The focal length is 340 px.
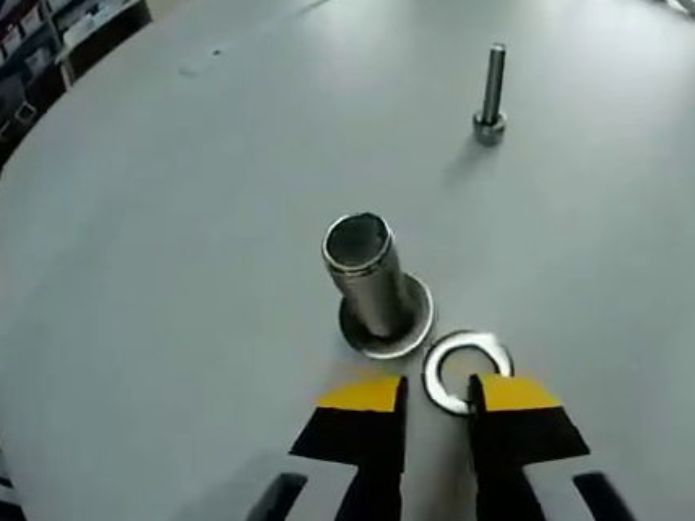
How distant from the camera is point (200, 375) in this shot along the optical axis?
5.82 inches

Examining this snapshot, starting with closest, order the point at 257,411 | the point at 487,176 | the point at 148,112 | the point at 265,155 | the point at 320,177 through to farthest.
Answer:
the point at 257,411
the point at 487,176
the point at 320,177
the point at 265,155
the point at 148,112

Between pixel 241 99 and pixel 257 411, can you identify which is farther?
pixel 241 99

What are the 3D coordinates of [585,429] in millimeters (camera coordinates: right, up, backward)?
(86, -70, -97)

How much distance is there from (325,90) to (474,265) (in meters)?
0.18

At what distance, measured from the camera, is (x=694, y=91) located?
0.542ft

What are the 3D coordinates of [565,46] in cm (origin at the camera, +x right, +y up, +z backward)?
(19.1, 19.8, -22.2)

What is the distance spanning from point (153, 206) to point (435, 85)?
22.0cm

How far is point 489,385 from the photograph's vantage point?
9.6 centimetres

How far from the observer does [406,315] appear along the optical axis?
0.400 ft

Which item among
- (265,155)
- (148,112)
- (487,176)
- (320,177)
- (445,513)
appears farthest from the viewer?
(148,112)

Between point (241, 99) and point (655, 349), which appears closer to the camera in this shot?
point (655, 349)

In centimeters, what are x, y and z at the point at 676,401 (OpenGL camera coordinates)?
(13.2, -6.8, -8.6)

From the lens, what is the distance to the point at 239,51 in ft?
1.06

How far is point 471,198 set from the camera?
0.527ft

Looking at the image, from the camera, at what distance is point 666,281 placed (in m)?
0.11

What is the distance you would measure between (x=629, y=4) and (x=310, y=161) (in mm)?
563

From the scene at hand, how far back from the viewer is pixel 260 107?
243mm

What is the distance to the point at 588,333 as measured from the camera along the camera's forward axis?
0.12 meters

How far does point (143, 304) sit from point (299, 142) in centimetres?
14.0

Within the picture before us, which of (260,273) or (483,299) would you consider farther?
(260,273)

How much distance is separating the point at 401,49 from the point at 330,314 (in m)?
0.23

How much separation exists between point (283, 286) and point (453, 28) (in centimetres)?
28.1
